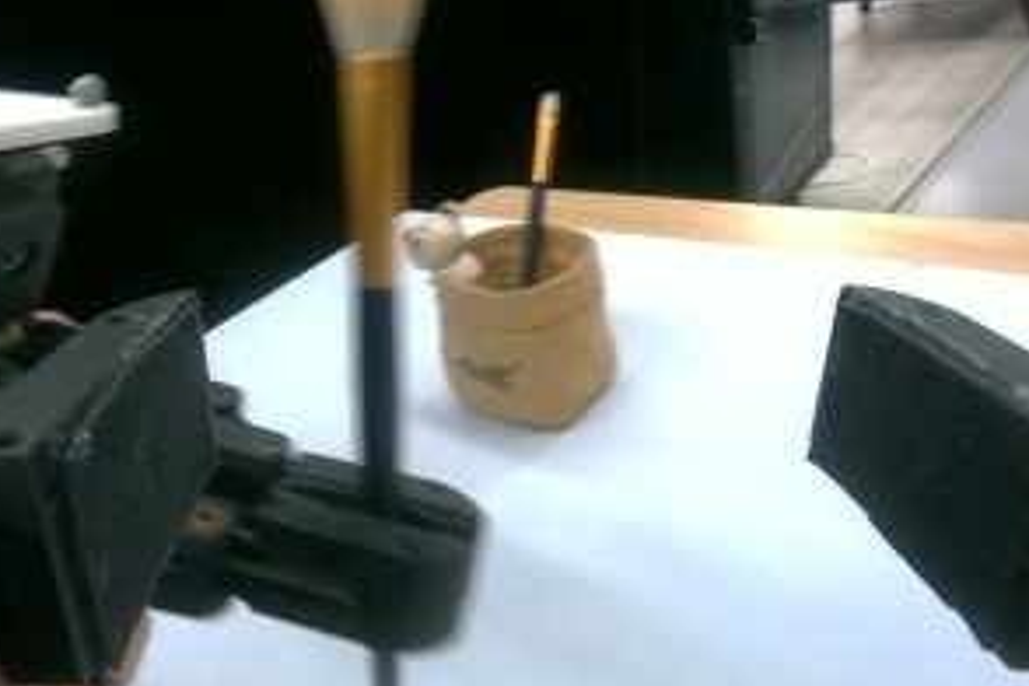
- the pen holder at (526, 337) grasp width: 3.0 inches.
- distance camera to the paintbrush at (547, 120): 14.4 inches.
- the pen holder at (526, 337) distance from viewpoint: 13.0 inches.
